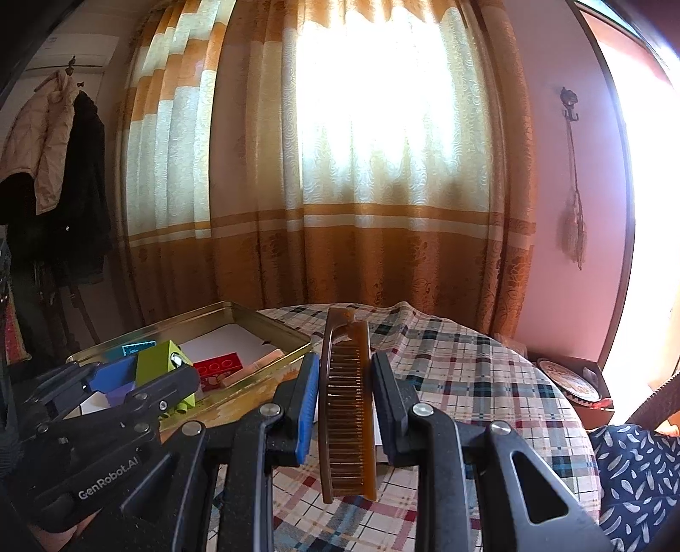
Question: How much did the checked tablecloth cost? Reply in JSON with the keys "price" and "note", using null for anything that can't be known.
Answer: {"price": null, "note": "The photo doesn't show what the tablecloth cost."}

Question: What's the length of the vector from the brown comb at <349, 408> to the spot at pixel <220, 429>?
Answer: ~5.5 centimetres

Question: What's the 3D distance the spot at pixel <473, 98> to the spot at pixel <165, 280>?
Answer: ~135.0 centimetres

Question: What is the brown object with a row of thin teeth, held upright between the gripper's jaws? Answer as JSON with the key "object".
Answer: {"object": "comb"}

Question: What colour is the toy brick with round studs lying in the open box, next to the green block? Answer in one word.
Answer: Red

